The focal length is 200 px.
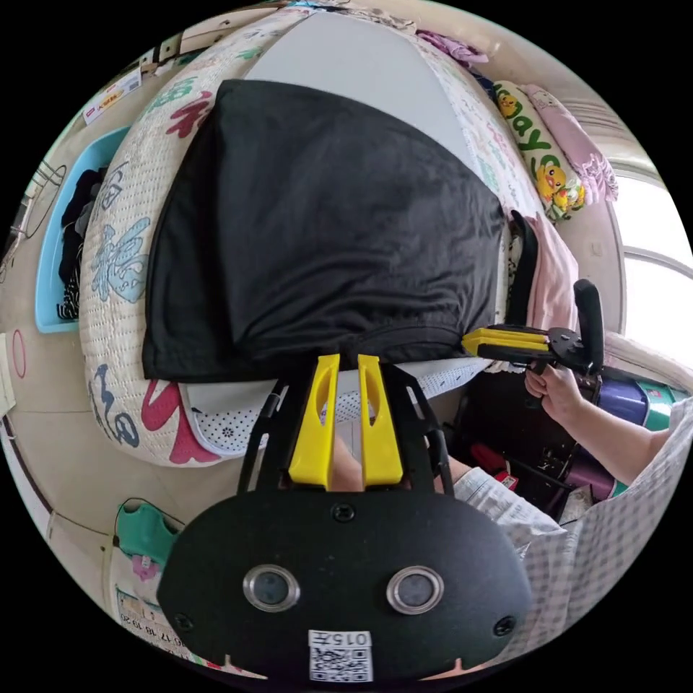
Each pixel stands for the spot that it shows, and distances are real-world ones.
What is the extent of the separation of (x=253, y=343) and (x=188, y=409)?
95 mm

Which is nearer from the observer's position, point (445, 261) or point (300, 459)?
point (300, 459)

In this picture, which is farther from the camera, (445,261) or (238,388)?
(445,261)

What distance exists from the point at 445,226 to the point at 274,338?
0.299 m

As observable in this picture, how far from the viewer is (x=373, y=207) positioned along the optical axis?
0.663ft

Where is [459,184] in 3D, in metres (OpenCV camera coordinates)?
(0.200, -0.303, 0.255)

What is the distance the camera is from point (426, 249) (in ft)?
0.817

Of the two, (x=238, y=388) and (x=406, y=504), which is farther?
(x=238, y=388)

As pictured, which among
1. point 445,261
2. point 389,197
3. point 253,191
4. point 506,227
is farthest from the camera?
point 506,227

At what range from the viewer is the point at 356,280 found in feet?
0.685

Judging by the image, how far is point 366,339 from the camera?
0.228m

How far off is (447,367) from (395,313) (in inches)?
6.01

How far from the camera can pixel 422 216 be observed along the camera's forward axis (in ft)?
0.777

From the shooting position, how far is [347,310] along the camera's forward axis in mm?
210

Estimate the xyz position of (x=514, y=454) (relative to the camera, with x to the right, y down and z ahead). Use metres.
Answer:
(1.032, 0.631, 0.907)

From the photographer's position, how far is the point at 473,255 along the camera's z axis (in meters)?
0.304

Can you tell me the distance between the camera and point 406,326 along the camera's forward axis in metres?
0.252

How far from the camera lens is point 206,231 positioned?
13.3 cm

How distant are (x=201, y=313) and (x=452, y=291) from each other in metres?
0.333

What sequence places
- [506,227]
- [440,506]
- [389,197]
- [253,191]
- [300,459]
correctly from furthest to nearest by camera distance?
[506,227], [389,197], [253,191], [300,459], [440,506]

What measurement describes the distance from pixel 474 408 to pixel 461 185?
1.468m

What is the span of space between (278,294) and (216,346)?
0.073 meters

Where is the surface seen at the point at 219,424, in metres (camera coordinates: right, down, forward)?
(-0.131, 0.072, 0.175)
